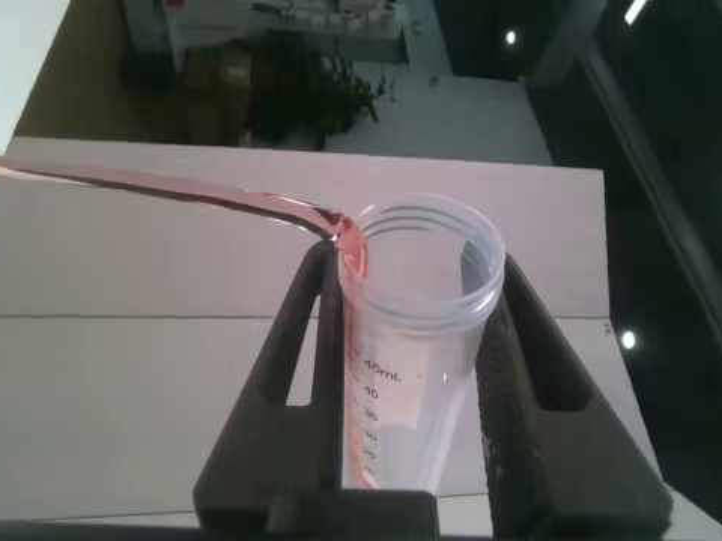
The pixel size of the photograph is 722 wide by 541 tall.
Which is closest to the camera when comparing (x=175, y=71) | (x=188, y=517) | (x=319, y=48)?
(x=188, y=517)

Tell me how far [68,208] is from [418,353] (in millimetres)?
1207

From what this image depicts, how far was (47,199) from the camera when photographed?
1088 mm

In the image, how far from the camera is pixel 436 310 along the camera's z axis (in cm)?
9.4

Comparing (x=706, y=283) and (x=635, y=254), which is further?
(x=635, y=254)

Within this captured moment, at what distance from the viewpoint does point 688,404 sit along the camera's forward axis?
10.840 feet

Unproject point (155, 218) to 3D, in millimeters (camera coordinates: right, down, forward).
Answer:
(-474, -119, 1129)

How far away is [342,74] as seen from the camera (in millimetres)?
3641

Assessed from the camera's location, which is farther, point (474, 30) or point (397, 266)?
point (474, 30)

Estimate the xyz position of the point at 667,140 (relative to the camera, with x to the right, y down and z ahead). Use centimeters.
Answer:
(226.9, -96.3, 357.8)

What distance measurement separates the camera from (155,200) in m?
1.138

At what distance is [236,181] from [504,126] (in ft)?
11.578

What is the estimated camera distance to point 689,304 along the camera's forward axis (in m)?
3.317

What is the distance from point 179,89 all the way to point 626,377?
2983mm

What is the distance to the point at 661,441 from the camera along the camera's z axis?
3500 millimetres

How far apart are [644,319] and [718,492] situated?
122.0 cm

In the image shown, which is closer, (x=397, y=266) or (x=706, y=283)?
(x=397, y=266)

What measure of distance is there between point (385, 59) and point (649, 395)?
3244 millimetres

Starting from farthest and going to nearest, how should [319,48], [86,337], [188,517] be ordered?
[319,48] → [86,337] → [188,517]

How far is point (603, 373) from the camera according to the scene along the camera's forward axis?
121.1 cm

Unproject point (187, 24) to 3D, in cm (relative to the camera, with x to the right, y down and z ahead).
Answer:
(-108.1, -153.0, 304.4)

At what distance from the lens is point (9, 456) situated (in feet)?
2.943

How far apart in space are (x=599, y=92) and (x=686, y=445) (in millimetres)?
2826
